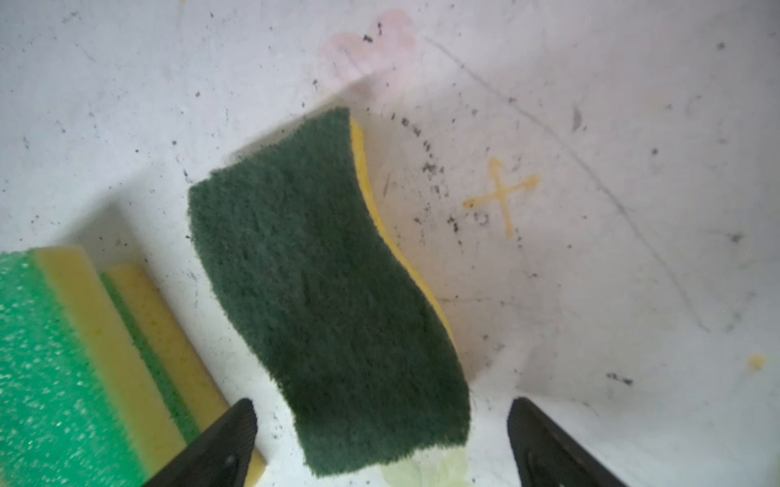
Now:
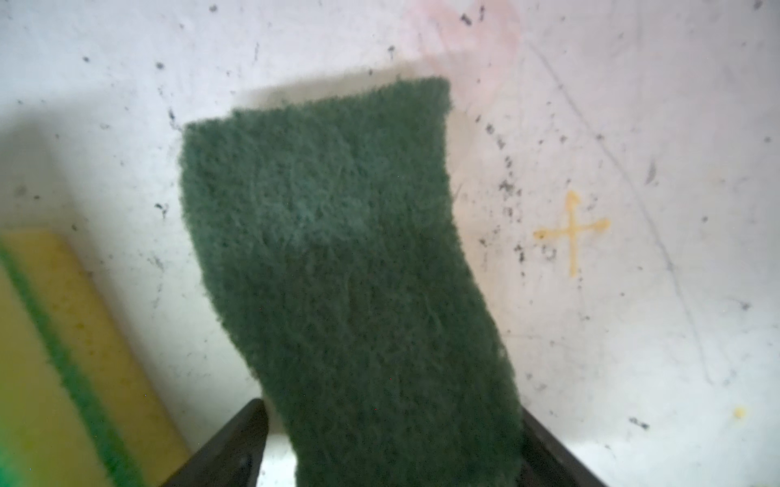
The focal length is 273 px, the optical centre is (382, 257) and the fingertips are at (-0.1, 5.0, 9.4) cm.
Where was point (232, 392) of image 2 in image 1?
[250, 366]
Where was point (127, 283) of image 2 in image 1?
[178, 292]
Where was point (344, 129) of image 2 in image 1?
[280, 165]
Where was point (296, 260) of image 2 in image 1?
[266, 266]
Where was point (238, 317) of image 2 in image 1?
[235, 312]
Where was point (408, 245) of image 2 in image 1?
[338, 240]
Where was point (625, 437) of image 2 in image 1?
[605, 393]
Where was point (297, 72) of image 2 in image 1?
[254, 121]
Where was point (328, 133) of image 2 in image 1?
[270, 171]
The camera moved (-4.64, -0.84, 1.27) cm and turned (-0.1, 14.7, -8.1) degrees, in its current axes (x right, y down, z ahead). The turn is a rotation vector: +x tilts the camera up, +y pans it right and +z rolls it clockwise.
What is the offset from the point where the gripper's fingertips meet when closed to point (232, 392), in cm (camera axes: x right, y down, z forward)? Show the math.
Same point in image 1: (250, 366)
Lens distortion: small
With the camera's turn undone = (250, 366) rotated by (0.1, -14.7, 8.1) degrees = (131, 357)
Parallax in x = 131 − 232 = -101 px
Pixels from centre = 131 − 382 = -251 px
Depth = (focal length × move right − pixels from centre × move ahead) / parallax = (273 × (-4.64) − (-251) × 1.27) / (-101) = (-1266.72 − (-318.77)) / (-101) = -947.95 / (-101) = 9.4 cm
Right of the camera ≈ -5.2 cm
Down from the camera ≈ 4.4 cm
From the fingertips = (right, down, depth) − fingertips = (-5.2, 4.4, 9.4) − (-0.1, 5.0, 9.4) = (-5.1, -0.6, 0.0) cm
Would closing now pinch that exact spot? no
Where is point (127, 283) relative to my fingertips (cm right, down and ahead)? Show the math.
Same point in image 1: (178, 292)
Lens distortion: small
With the camera's turn undone = (178, 292) rotated by (0.1, -14.7, 8.1) degrees = (35, 258)
Parallax in x = 35 − 127 = -92 px
Pixels from centre = 35 − 382 = -347 px
Depth = (focal length × move right − pixels from centre × move ahead) / parallax = (273 × (-4.64) − (-347) × 1.27) / (-92) = (-1266.72 − (-440.69)) / (-92) = -826.03 / (-92) = 9.0 cm
Right of the camera = (x − centre x) × depth / focal length = (127 − 382) × 9.0 / 273 = -8.4 cm
Down from the camera = (y − centre y) × depth / focal length = (283 − 257) × 9.0 / 273 = 0.9 cm
From the fingertips = (right, down, depth) − fingertips = (-8.4, 0.9, 9.0) − (-0.1, 5.0, 9.4) = (-8.3, -4.1, -0.4) cm
Would closing now pinch that exact spot? no
